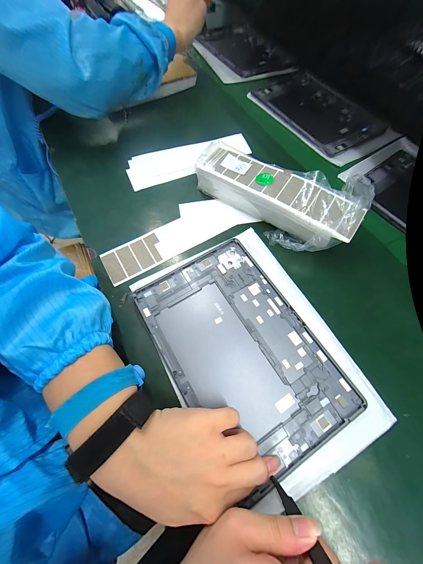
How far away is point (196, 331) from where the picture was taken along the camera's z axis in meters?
0.278

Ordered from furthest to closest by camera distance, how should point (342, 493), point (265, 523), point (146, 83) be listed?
point (146, 83) → point (342, 493) → point (265, 523)

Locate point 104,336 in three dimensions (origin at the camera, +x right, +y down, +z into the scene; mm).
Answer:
(-107, 54, 221)

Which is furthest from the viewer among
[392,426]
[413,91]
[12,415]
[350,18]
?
[350,18]

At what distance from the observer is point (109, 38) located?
1.080ft

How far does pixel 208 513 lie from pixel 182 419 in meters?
0.065

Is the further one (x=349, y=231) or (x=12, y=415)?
(x=349, y=231)

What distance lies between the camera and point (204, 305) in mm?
289

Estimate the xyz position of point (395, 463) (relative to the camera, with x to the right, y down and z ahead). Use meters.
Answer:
(0.186, 0.184, 0.224)

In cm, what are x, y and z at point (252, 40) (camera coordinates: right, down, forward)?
(11.1, -65.8, 60.3)

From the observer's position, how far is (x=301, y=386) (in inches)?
9.84

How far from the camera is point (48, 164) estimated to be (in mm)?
548

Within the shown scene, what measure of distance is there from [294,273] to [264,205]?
0.345ft

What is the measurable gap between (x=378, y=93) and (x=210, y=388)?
2.177ft

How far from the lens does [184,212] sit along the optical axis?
36.6 cm

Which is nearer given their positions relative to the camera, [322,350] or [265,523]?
[265,523]

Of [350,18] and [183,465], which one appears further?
[350,18]

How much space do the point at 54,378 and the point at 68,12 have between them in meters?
0.476

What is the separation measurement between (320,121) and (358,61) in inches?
10.84

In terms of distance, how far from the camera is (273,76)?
0.519 m

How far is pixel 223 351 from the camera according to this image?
0.270 meters

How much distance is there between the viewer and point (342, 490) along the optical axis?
216 mm

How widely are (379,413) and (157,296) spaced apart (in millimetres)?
285
